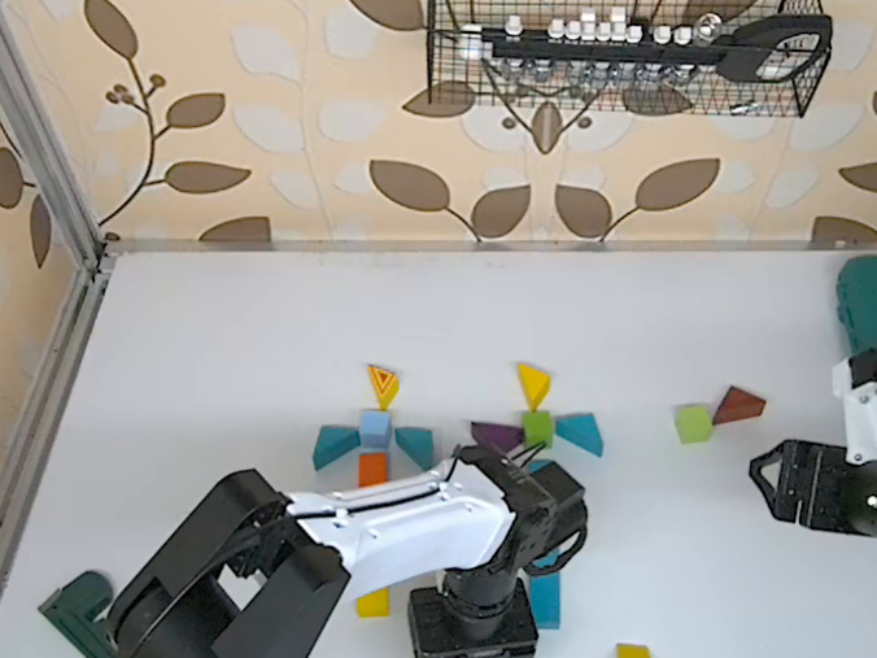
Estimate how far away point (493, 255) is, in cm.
124.0
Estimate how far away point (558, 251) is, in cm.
125.4
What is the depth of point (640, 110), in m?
1.145
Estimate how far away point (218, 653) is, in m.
0.492
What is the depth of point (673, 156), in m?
1.159
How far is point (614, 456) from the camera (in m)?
1.037
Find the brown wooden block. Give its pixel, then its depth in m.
(737, 404), 1.049 m
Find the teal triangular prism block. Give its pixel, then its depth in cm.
(330, 443), 100.7 cm
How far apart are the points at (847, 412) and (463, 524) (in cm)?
33.7
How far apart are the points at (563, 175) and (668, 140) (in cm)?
13.4
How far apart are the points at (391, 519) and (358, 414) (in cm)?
48.4
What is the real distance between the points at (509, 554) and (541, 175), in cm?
61.2
